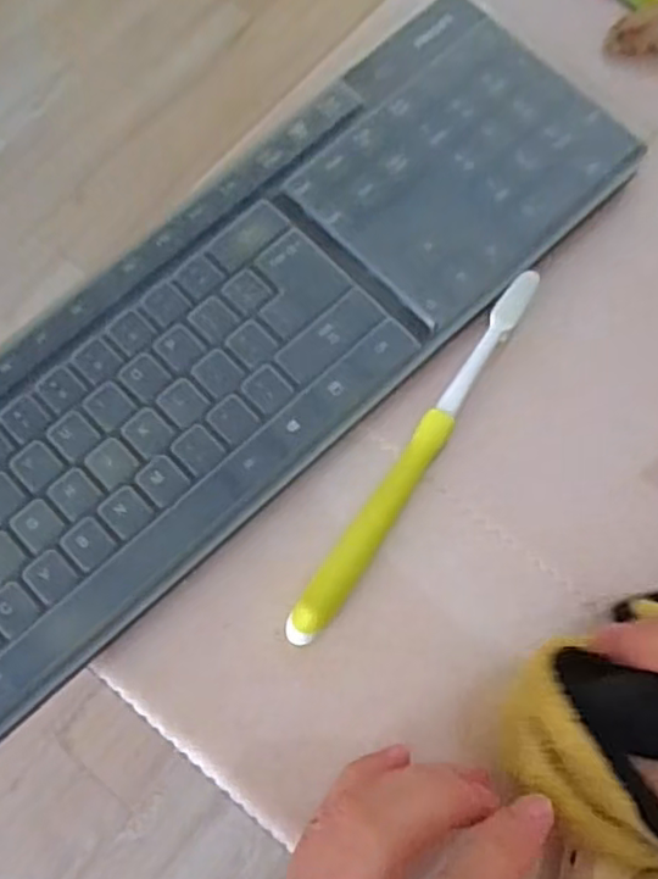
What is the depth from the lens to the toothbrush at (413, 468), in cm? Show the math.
Opposite edges: (539, 273), (292, 645)
Actual size across the view ≈ 18.2 cm
Size in pixels = √((539 − 292)² + (645 − 273)²) = 447 px
Focal length ≈ 790 px
Distance = focal length × actual size ÷ size in pixels = 790 × 18.2 ÷ 447 = 32.2 cm
